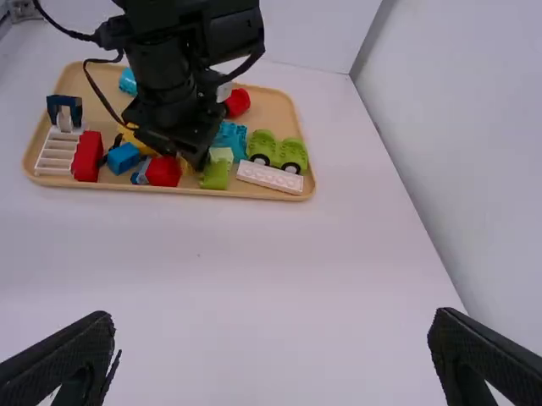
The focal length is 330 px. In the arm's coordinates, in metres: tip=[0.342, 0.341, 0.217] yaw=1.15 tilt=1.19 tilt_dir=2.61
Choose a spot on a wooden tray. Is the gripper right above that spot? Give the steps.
Wooden tray: at (246, 189)
Where the gripper would land: below the image
Error right in the image ≈ 0.025 m
Error up in the image ≈ 0.290 m
Image right, in the arm's axes = (cos(yaw), sin(yaw)) = (cos(1.15), sin(1.15)) = (0.408, 0.913)
Image up, in the arm's axes = (-sin(yaw), cos(yaw)) = (-0.913, 0.408)
Move = error right · image right + error up · image up = 0.025 · (0.408, 0.913) + 0.290 · (-0.913, 0.408) = (-0.255, 0.141) m
New position = tip + move = (0.342, 0.341) + (-0.255, 0.141) = (0.087, 0.482) m
Distance to move = √((-0.255)² + 0.141²) = 0.291 m
Lined up (within 0.02 m)? 0.291 ≥ 0.02, so no
